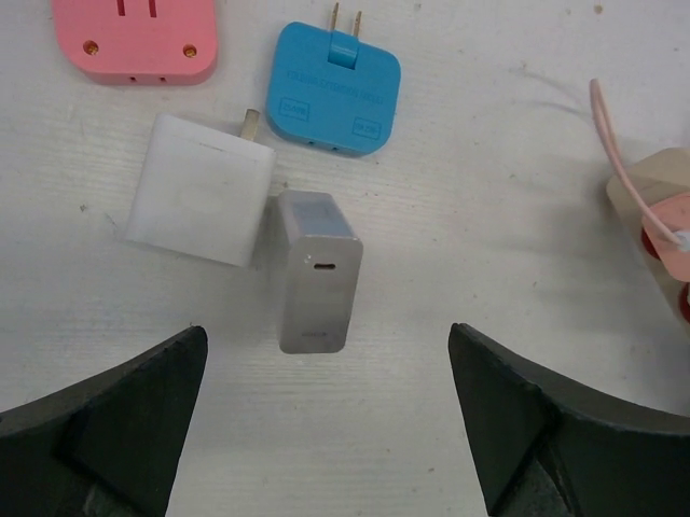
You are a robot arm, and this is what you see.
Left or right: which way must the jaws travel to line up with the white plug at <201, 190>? The white plug at <201, 190>? left.
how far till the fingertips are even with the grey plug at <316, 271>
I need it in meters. Approximately 0.02 meters.
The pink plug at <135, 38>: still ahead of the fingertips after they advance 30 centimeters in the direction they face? Nope
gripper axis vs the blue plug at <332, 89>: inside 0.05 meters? Yep
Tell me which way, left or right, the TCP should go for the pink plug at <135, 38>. Left, judging by the image.
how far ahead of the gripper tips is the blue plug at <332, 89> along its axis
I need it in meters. Estimated 0.12 meters.
